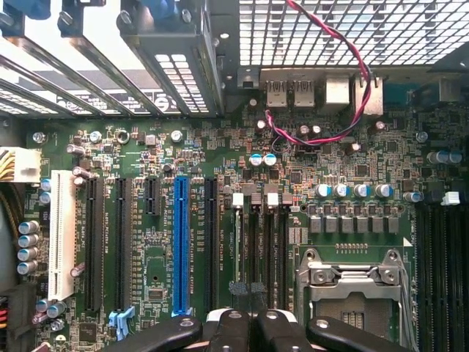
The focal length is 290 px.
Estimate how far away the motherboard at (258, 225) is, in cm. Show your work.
Physical size ~ 26.4 cm
Edges: (39, 228), (416, 223)
Apparent size = sqrt((416 - 39)**2 + (228 - 223)**2) = 377 px
Distance = focal length * physical size / apparent size = 290 * 26.4 / 377 = 20.3 cm
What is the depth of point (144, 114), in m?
0.201
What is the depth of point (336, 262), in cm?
19.8
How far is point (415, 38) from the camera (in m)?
0.137
